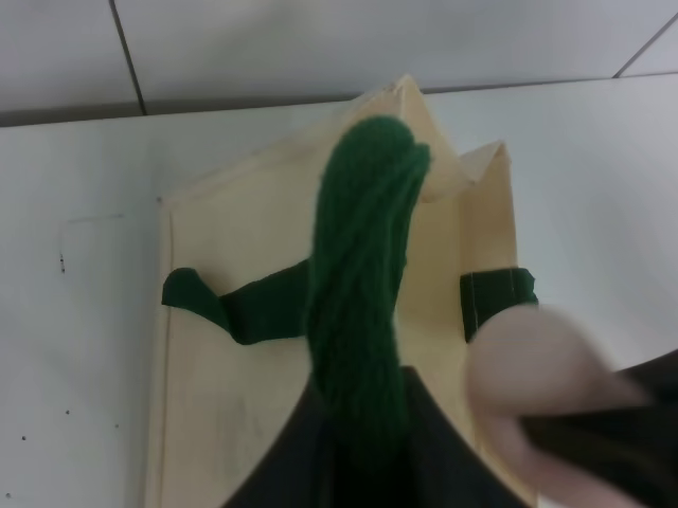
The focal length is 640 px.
camera range to the spot at <558, 262>	52.3 cm
estimated depth of the spot at <479, 71>	54.0 cm
depth of the spot at <426, 47>	49.6 cm
depth to the spot at <112, 140>	50.5 cm
depth of the spot at <606, 356>	50.3 cm
